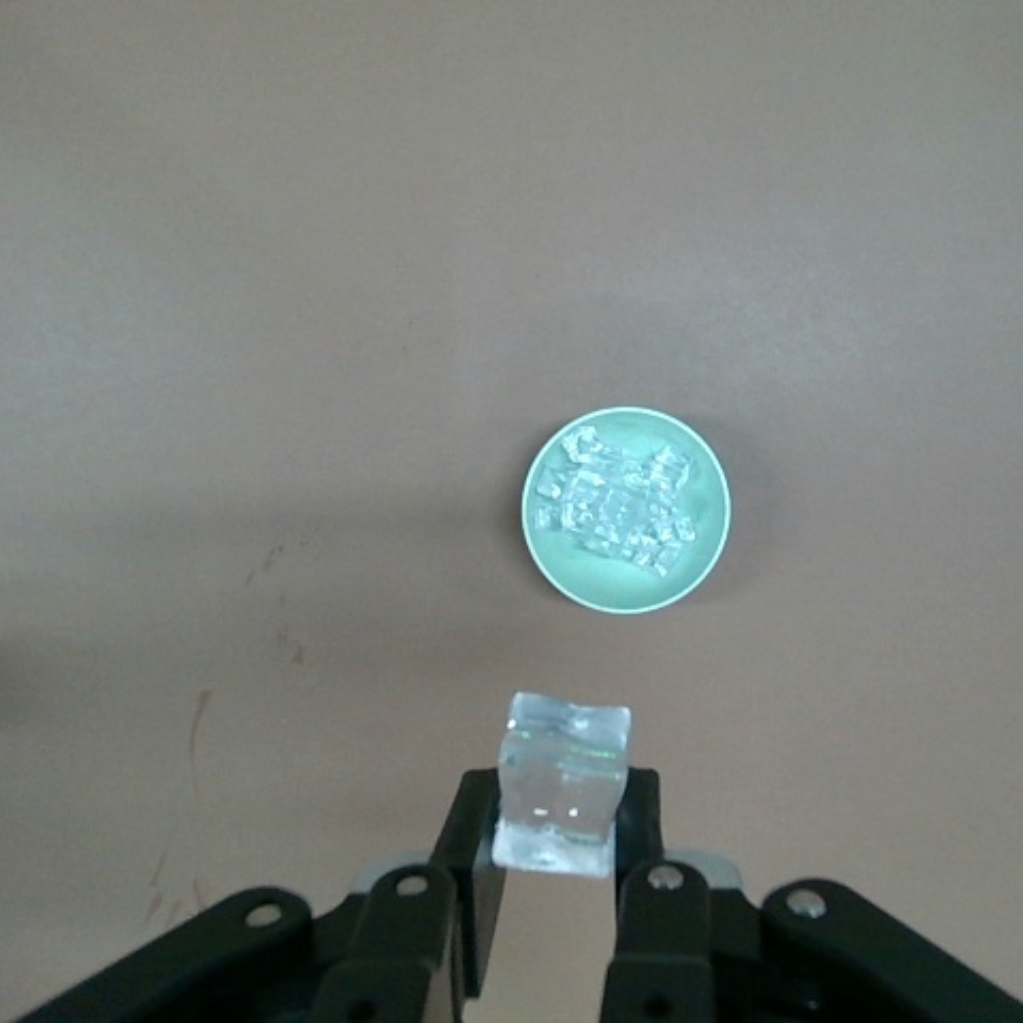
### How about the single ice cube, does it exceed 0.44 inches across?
yes

